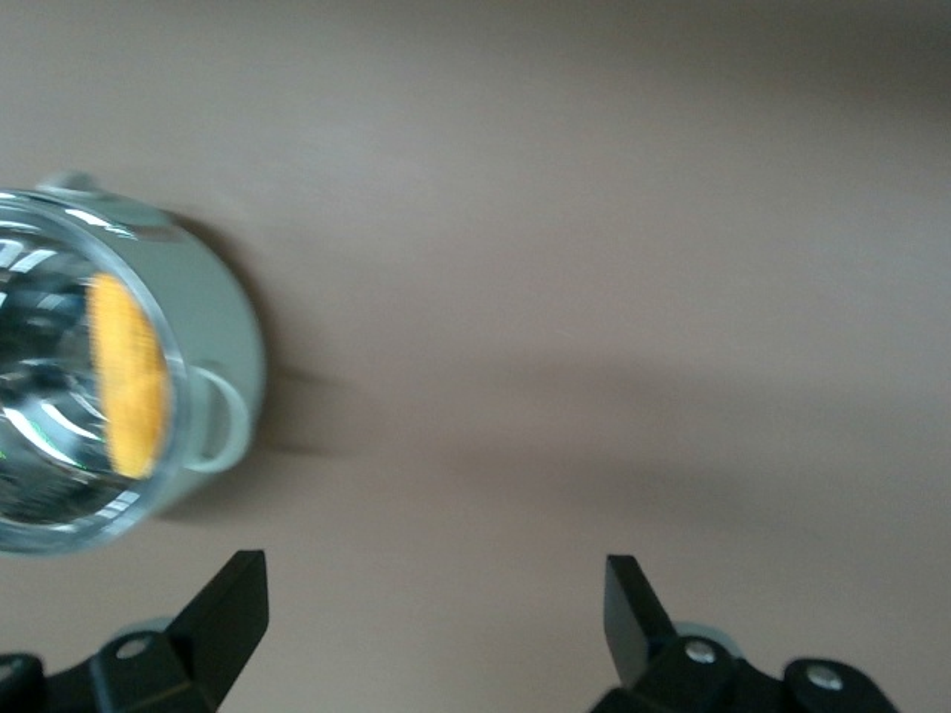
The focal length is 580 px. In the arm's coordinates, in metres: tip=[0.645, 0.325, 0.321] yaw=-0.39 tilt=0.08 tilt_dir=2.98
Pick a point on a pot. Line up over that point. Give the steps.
Pot: at (223, 342)
Where the gripper would land: (493, 378)
Gap right in the image ≈ -0.190 m
Gap up in the image ≈ 0.039 m
Image right, in the arm's axes = (cos(yaw), sin(yaw)) = (cos(-0.39), sin(-0.39)) = (0.925, -0.380)
Image up, in the arm's axes = (-sin(yaw), cos(yaw)) = (0.380, 0.925)
Move = gap right × image right + gap up × image up = -0.190 × (0.925, -0.380) + 0.039 × (0.380, 0.925) = (-0.161, 0.108) m
Target = tip + move = (0.645, 0.325) + (-0.161, 0.108) = (0.484, 0.433) m
Length of the move = √((-0.161)² + 0.108²) = 0.194 m
Lined up before moving (within 0.02 m)? 0.194 ≥ 0.02, so no
